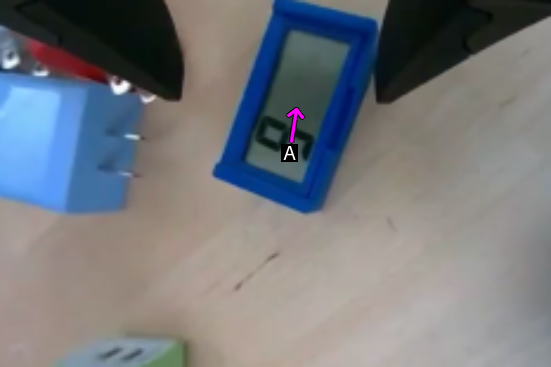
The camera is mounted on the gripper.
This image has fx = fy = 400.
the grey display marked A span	2.5 inches
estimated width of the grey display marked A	1.5 inches
